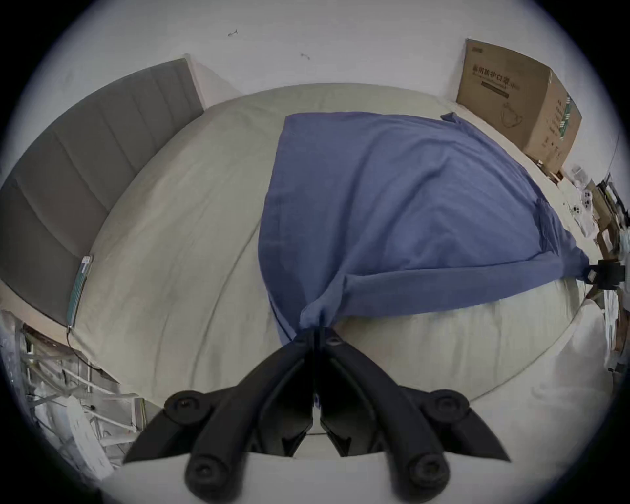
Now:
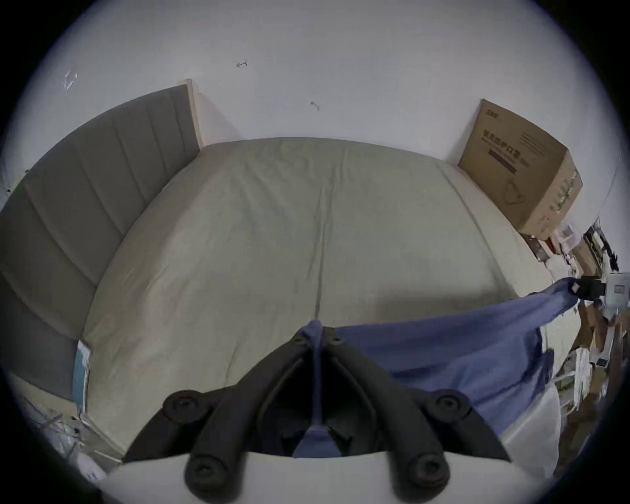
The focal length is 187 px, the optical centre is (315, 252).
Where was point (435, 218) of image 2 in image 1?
[427, 118]
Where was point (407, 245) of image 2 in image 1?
[398, 125]
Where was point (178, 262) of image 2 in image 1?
[185, 162]
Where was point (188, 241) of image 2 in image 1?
[196, 149]
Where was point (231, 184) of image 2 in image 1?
[234, 115]
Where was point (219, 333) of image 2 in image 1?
[214, 185]
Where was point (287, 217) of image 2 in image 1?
[283, 118]
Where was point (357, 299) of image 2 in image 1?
[349, 147]
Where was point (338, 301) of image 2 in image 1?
[330, 148]
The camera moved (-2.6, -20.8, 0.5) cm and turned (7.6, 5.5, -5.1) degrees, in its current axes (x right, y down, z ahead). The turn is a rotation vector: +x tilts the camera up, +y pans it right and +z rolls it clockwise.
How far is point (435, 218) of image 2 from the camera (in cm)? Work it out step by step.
Match in image 1: (427, 118)
Lens distortion: too large to triangulate
Depth ≈ 45.3 cm
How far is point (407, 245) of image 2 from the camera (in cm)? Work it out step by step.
Match in image 1: (398, 125)
Lens distortion: too large to triangulate
Depth ≈ 37.6 cm
